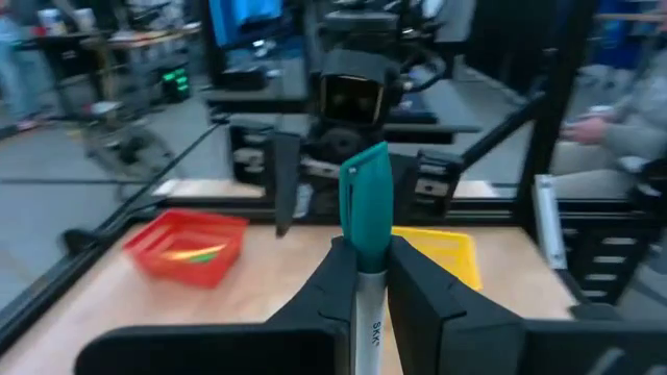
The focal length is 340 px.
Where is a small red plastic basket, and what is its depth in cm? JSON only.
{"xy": [191, 230], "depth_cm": 57.7}
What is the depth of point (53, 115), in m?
3.681
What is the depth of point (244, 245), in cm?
57.5
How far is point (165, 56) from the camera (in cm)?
434.2
